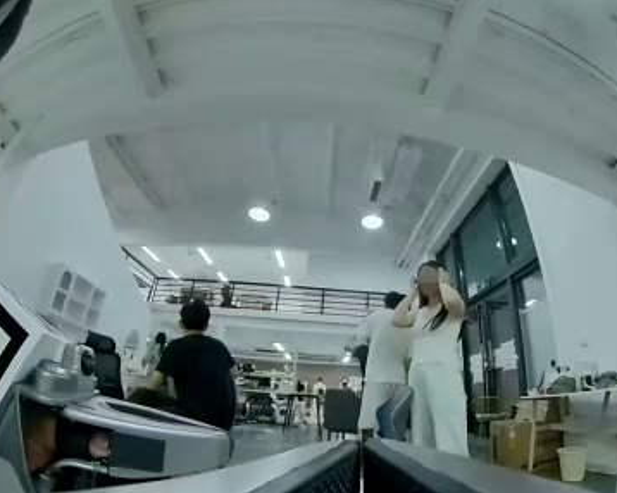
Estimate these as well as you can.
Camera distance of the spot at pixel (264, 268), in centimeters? 727.8
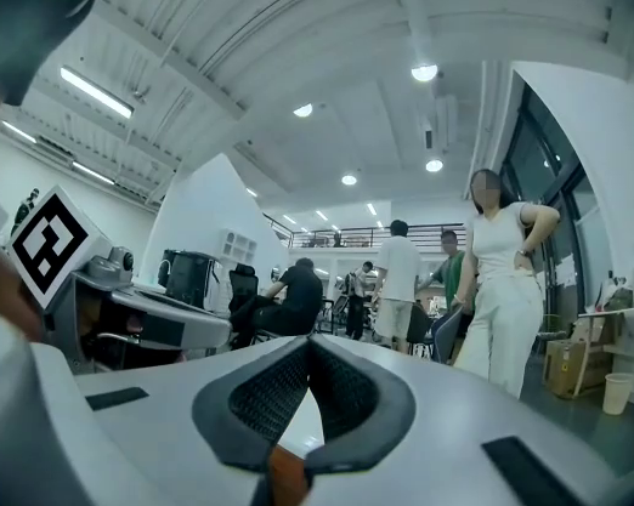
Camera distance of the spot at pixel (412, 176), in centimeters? 540.6
